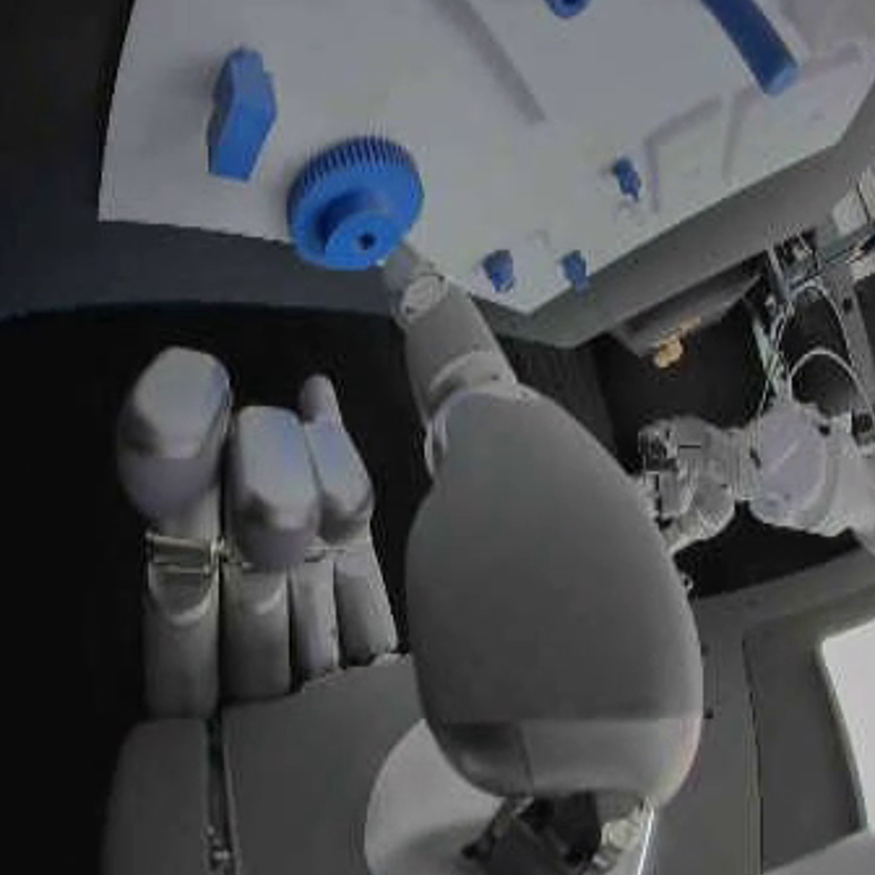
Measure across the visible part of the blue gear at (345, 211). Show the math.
Real span ≈ 5.6 cm
Edge pixels: (302, 255), (405, 152)
Span in pixels = √((405 − 302)² + (255 − 152)²) = 146 px
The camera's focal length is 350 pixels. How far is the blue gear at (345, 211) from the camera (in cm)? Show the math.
Depth = focal length × real span / span in pixels = 350 × 5.6 / 146 = 13.4 cm
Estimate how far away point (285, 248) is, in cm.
16.2
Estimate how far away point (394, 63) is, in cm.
8.8
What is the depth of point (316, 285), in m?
0.207
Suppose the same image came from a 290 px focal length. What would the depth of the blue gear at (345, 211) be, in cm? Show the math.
Depth = focal length × real span / span in pixels = 290 × 5.6 / 146 = 11.1 cm
